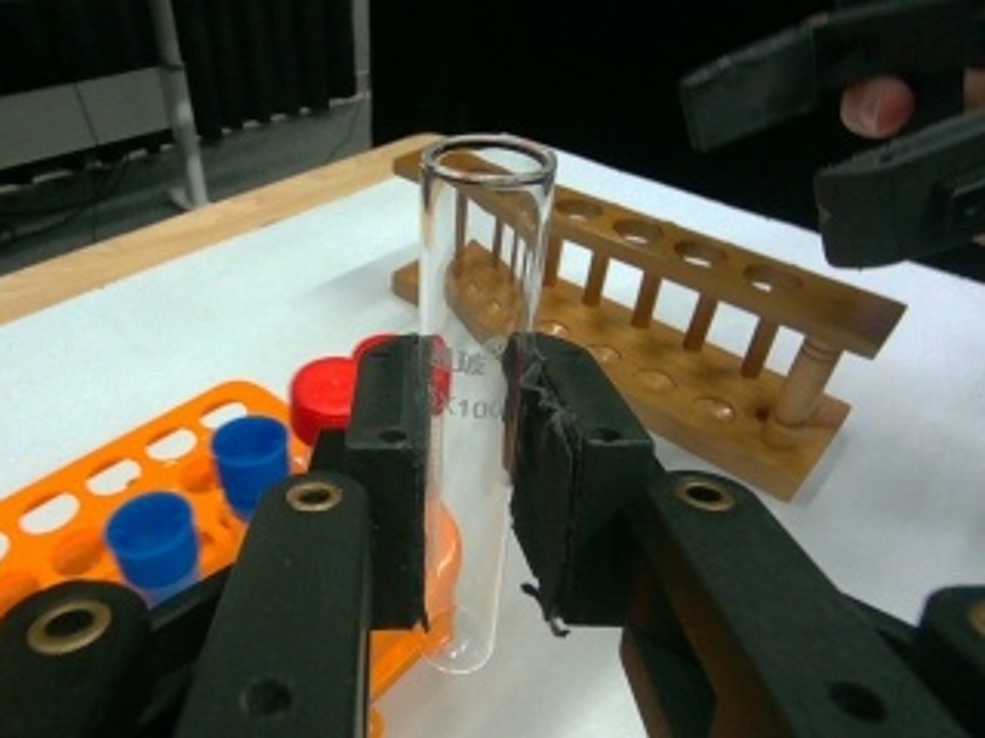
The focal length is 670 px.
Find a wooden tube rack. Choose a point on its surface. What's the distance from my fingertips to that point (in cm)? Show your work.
Where the fingertips would meet: pixel (463, 414), depth: about 11.4 cm
Wooden tube rack: pixel (749, 416), depth: about 30.7 cm
Forward = object depth - fingertip depth = 30.7 - 11.4 = 19.3 cm
Right of the fingertips: about 14.9 cm
Down from the fingertips: about 1.4 cm
Distance = sqrt(forward^2 + right^2 + down^2) = sqrt(19.3^2 + 14.9^2 + 1.4^2) = 24.4 cm
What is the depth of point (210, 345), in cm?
36.7
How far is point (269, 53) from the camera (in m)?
2.28
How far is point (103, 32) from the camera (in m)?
1.81
